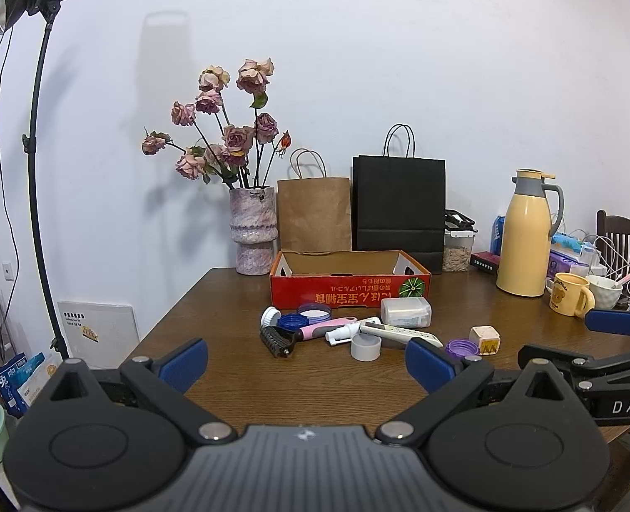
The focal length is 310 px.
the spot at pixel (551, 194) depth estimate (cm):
92.5
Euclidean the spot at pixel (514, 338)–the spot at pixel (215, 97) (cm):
79.9
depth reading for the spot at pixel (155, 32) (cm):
77.2
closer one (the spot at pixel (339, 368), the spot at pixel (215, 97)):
spot at pixel (339, 368)
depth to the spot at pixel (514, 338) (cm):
47.6
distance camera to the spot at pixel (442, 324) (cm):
55.3
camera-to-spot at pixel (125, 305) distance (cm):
100.3
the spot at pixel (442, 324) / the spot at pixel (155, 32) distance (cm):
123.7
